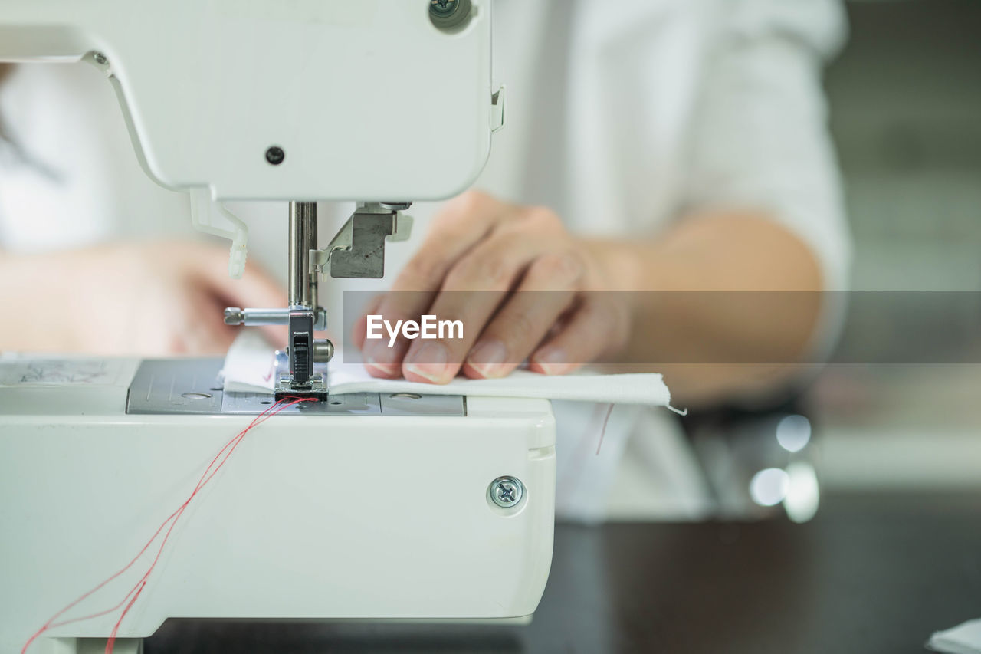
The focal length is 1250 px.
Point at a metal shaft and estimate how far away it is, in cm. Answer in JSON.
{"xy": [302, 254], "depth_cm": 39.5}
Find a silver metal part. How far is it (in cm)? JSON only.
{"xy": [212, 397], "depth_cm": 38.9}
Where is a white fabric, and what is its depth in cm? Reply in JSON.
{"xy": [520, 383], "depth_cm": 40.0}
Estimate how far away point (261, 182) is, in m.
0.369
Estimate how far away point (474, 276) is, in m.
0.440
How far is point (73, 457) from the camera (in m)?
0.364
